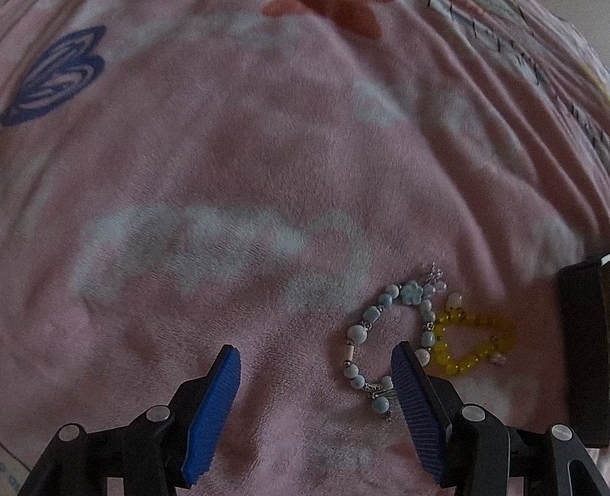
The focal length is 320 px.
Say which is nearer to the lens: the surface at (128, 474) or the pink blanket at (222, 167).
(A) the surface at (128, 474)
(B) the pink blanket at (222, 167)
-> A
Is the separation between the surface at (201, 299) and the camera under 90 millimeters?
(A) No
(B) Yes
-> A
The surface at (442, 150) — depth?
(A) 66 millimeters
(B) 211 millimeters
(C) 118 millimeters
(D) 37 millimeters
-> B
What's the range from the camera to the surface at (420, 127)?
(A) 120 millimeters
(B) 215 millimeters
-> B
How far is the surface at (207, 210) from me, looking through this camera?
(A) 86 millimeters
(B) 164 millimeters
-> B
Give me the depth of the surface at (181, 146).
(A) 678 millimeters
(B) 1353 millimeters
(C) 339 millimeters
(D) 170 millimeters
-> D
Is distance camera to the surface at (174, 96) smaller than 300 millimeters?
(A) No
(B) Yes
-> B
